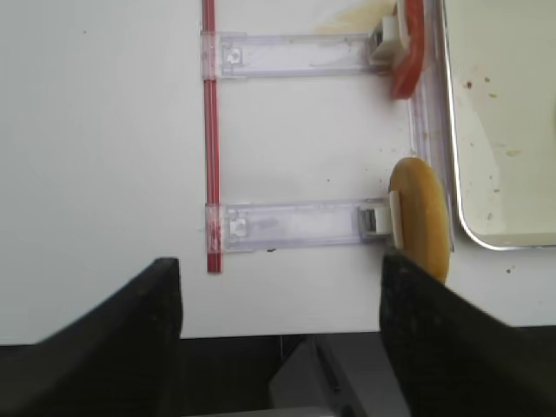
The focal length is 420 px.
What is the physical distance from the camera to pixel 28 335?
1.060 ft

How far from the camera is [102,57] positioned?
1.133 feet

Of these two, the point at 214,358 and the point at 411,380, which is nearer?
the point at 411,380

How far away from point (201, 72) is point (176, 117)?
0.04m

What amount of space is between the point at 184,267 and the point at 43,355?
264 millimetres

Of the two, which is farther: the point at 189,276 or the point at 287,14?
the point at 287,14

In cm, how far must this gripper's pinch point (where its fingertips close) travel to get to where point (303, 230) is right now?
21.4

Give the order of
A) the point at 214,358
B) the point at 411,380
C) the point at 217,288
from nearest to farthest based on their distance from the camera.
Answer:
the point at 411,380 < the point at 217,288 < the point at 214,358

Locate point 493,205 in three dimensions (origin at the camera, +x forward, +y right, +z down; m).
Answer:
(0.338, 0.169, 0.013)

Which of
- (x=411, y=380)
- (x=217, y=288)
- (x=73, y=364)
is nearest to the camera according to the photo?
(x=73, y=364)

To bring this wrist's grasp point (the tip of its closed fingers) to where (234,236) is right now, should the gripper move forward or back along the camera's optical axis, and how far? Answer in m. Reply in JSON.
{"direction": "forward", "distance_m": 0.211}

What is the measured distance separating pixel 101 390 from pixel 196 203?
0.880 ft

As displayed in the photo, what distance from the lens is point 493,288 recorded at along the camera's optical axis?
1.091 feet

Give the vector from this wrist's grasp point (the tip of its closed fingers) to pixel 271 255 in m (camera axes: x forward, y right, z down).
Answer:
(0.211, -0.007, 0.025)

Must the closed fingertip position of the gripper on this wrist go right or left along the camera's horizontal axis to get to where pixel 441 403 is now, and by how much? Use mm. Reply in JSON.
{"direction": "right", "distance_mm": 30}

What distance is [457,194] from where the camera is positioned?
0.33 metres

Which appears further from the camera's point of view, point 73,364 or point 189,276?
point 189,276

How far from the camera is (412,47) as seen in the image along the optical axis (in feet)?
0.97

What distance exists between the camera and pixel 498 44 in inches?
13.80

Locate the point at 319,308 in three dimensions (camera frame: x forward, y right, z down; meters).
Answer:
(0.329, 0.031, 0.093)

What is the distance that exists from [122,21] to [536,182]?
35.5 cm

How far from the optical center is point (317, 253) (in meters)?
0.33

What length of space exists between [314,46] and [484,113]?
5.80 inches

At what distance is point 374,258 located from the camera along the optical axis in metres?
0.33

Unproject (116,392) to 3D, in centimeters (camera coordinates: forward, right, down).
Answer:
(7.7, -2.9, 3.6)

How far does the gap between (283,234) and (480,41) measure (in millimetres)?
226

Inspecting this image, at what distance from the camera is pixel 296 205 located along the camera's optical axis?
0.34m
